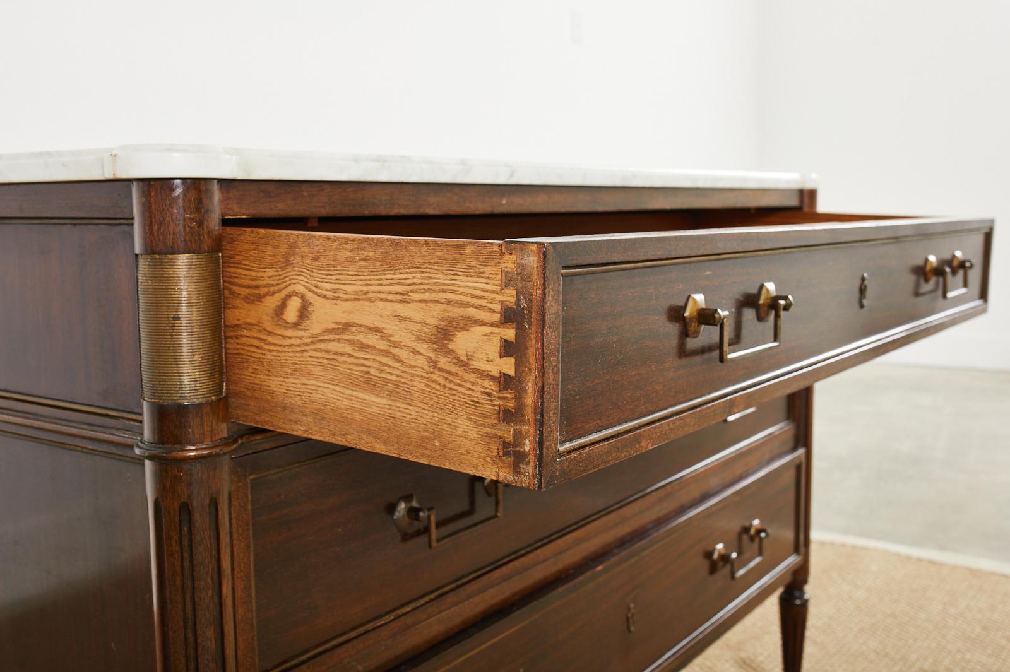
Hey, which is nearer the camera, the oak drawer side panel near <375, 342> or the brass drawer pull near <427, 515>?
The oak drawer side panel.
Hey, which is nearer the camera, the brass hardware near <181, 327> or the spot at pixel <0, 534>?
The brass hardware near <181, 327>.
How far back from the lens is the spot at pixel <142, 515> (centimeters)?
119.5 cm.
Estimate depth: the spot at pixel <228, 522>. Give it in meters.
1.176 m.
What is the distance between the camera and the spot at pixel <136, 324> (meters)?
1.171 m.
